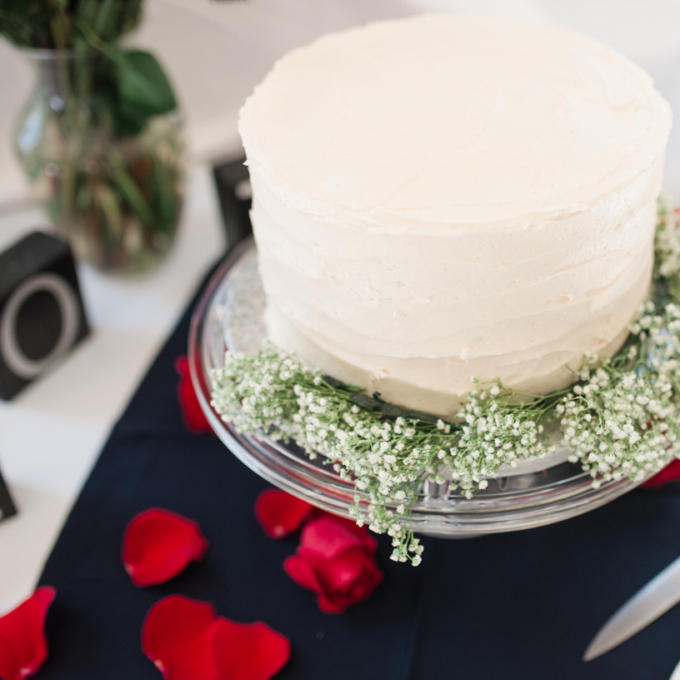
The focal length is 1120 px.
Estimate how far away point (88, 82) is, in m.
0.753
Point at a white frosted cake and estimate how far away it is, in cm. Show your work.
Position in the image: (453, 203)
Edges: (254, 227), (660, 179)
Span in the image = √((660 − 254)² + (227 − 179)²) = 409 px
Real span ≈ 20.2 cm
Distance from the camera = focal length × real span / span in the image = 1120 × 20.2 / 409 = 55.3 cm
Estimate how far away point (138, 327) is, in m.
0.806
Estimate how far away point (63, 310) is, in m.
0.760
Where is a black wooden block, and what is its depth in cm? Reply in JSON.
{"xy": [17, 313], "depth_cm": 72.1}
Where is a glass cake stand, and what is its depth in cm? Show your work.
Position in the image: (321, 480)
Edges: (187, 343), (566, 518)
Span in the image = √((566 − 187)² + (518 − 343)²) = 417 px
Real span ≈ 21.6 cm
Distance from the camera = focal length × real span / span in the image = 1120 × 21.6 / 417 = 58.0 cm
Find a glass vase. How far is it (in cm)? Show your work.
Position in the image: (100, 163)
Edges: (37, 49), (154, 264)
Span in the image = √((154 − 37)² + (264 − 49)²) = 245 px
Real span ≈ 17.2 cm
Distance from the camera = focal length × real span / span in the image = 1120 × 17.2 / 245 = 78.6 cm
